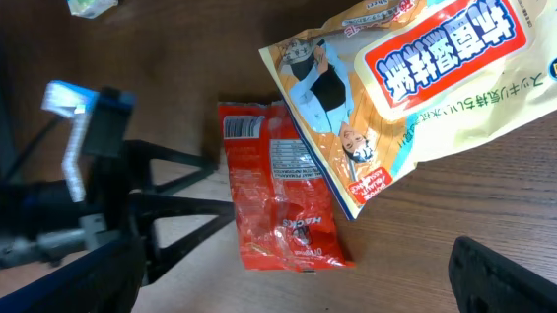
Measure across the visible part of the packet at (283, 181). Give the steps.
Actual size ≈ 14.3 cm
Opposite edges: (272, 105), (297, 270)
Apparent size = √((297 - 272)² + (270 - 105)²) = 167 px
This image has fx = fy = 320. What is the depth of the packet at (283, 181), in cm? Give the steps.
Depth = focal length · actual size / apparent size = 320 · 14.3 / 167 = 27.4 cm
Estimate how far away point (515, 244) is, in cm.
21.5
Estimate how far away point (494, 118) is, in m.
0.182
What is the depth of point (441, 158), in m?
0.227
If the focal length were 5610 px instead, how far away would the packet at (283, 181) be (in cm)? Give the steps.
Depth = focal length · actual size / apparent size = 5610 · 14.3 / 167 = 480.4 cm
